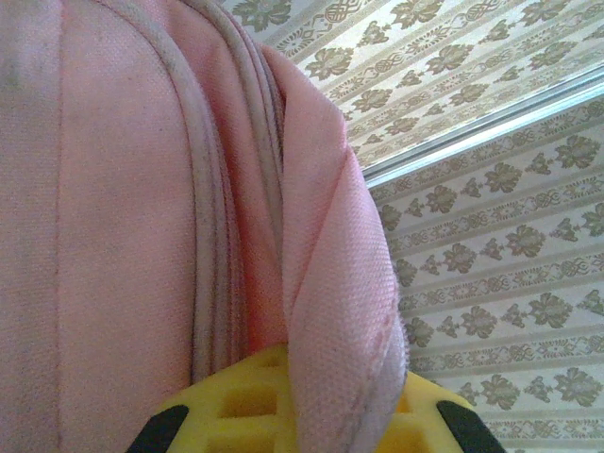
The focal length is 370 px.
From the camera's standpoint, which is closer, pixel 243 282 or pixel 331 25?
pixel 243 282

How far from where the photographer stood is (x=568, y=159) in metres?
0.714

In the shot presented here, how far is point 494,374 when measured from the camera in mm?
750

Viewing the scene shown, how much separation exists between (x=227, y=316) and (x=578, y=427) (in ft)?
2.761

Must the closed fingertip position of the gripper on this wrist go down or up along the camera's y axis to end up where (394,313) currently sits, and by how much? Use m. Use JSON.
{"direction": "up", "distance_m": 0.018}

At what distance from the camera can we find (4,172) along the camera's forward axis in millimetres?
97

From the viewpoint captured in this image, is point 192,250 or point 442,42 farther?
point 442,42

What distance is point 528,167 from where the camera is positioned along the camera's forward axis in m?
0.753

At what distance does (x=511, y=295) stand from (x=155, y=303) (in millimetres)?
806

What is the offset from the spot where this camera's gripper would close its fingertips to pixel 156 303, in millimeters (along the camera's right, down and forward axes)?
(-42, -14, 6)

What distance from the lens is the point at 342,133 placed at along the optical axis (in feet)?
0.295

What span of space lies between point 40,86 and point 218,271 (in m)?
0.076

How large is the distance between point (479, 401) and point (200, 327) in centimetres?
84.0

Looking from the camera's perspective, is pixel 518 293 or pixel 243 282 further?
pixel 518 293

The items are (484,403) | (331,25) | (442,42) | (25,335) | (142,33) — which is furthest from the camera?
(484,403)

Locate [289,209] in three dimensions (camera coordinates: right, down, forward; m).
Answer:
(-0.004, -0.004, 0.084)

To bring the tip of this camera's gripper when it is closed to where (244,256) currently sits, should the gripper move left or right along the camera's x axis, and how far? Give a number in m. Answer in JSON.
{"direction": "left", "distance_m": 0.019}

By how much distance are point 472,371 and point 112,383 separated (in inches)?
32.81

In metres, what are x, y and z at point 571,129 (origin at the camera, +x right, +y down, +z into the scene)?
(0.524, -0.192, 0.716)

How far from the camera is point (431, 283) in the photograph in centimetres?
84.3

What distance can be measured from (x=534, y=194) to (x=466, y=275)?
213 millimetres

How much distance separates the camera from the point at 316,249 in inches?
2.96

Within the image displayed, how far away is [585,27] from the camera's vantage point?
55.9cm

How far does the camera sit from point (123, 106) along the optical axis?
0.111 meters

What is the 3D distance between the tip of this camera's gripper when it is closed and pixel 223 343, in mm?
24

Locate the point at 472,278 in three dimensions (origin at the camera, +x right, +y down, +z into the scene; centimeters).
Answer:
(36.2, 11.2, 79.4)

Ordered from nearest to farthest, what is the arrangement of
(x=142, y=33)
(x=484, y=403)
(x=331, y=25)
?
(x=142, y=33)
(x=331, y=25)
(x=484, y=403)
